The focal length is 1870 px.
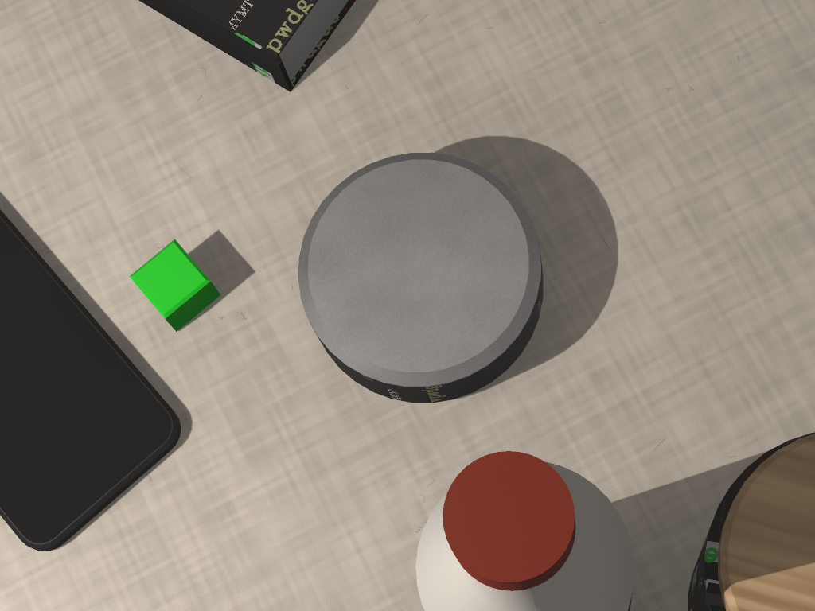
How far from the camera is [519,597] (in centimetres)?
45.2

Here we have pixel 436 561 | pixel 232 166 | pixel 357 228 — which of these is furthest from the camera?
pixel 232 166

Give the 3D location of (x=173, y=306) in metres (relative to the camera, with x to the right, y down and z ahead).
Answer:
(-0.083, 0.000, 0.668)

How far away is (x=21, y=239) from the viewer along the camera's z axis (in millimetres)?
695

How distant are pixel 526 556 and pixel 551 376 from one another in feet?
0.819

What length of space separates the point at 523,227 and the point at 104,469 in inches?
6.77

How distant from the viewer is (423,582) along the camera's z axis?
20.10 inches

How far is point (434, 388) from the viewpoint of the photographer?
645 millimetres

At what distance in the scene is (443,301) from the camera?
0.644 meters

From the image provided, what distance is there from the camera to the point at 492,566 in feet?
1.387

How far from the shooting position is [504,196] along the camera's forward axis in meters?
0.652

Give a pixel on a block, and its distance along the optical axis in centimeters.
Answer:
[175, 285], 67.0 centimeters

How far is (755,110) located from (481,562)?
0.314m

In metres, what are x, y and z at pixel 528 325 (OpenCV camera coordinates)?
(0.042, 0.007, 0.649)

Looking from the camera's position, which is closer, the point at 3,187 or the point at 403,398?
the point at 403,398

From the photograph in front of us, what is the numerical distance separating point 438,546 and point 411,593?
161mm

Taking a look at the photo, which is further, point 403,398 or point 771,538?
point 403,398

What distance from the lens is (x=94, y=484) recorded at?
0.667 meters
